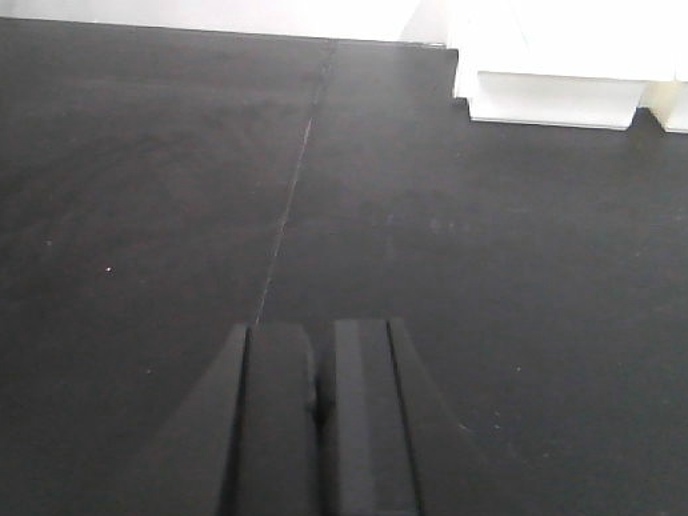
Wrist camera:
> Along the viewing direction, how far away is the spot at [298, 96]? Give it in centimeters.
58.9 cm
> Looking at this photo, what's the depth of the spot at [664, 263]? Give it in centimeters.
41.2 cm
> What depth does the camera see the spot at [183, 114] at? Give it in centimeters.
55.0 cm
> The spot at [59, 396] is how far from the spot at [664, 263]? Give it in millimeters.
346 mm
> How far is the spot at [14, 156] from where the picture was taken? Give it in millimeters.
477 mm
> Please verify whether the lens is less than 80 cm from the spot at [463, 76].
yep
